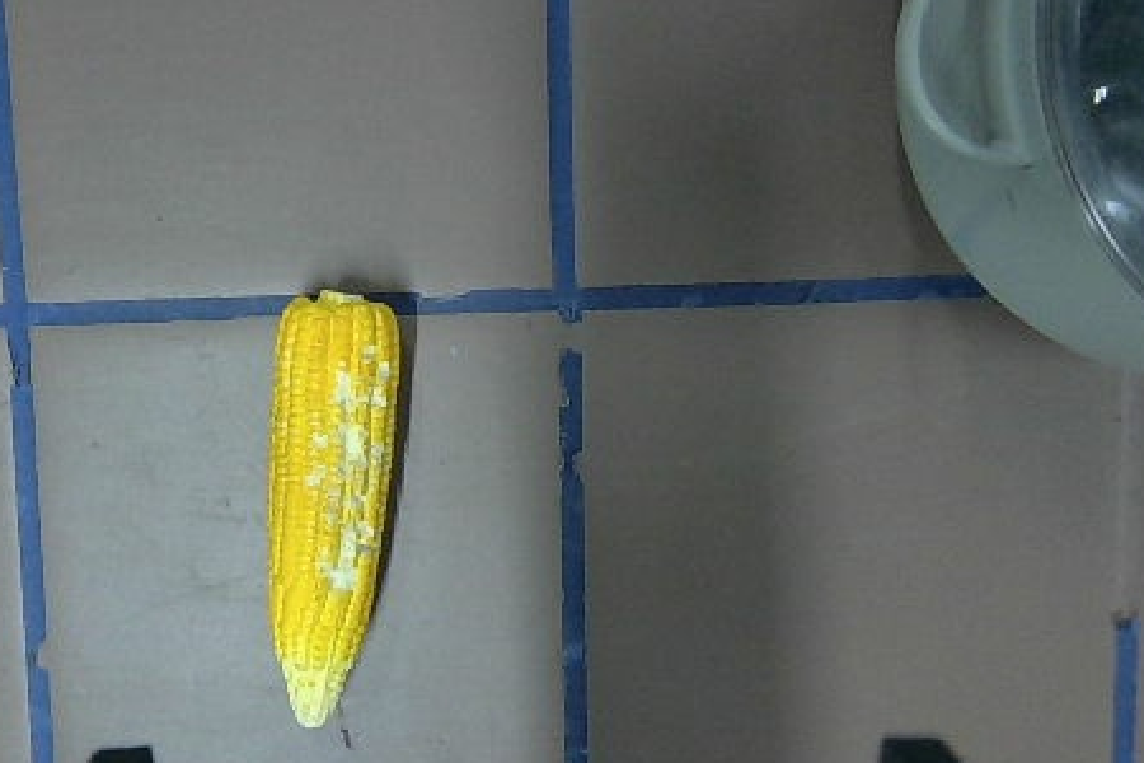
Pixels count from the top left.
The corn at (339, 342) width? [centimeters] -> 4.7 centimeters
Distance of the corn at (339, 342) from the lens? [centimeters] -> 46.3 centimeters
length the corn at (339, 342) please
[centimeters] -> 18.2 centimeters
